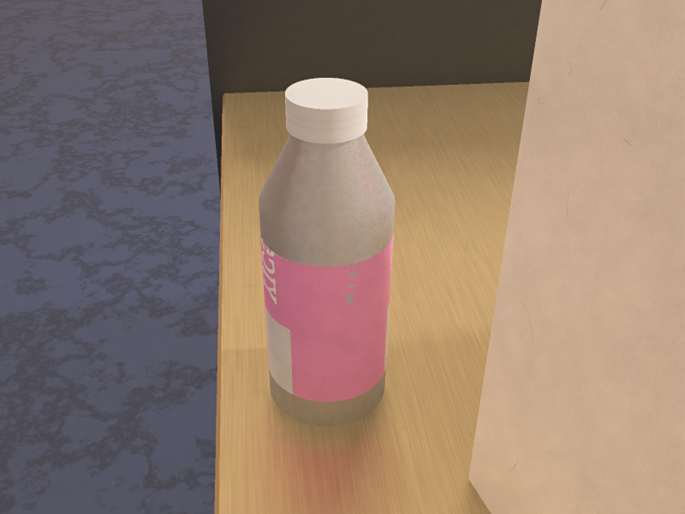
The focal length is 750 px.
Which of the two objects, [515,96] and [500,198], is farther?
[515,96]

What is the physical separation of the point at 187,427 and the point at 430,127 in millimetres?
767

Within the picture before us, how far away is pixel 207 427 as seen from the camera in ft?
3.884

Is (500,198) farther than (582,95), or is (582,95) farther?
(500,198)

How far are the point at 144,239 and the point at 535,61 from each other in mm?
1512

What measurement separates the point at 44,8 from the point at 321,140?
10.620ft

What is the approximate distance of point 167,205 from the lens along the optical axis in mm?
1763

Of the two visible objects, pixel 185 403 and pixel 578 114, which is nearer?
pixel 578 114

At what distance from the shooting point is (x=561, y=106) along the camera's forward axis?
200 millimetres

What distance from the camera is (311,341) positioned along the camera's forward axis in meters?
0.302

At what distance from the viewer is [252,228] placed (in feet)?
1.525

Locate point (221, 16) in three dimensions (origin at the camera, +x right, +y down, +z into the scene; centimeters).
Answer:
(-9.9, -19.6, 61.1)

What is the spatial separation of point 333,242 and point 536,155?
8.7 centimetres

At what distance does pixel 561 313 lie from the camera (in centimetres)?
21.9

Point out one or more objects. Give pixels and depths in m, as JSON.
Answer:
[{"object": "bottle", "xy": [326, 258], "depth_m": 0.279}]

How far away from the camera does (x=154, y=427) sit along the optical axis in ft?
3.886

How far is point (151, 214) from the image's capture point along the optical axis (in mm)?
1726

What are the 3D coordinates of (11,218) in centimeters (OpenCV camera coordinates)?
(-75.3, -8.7, 170.5)
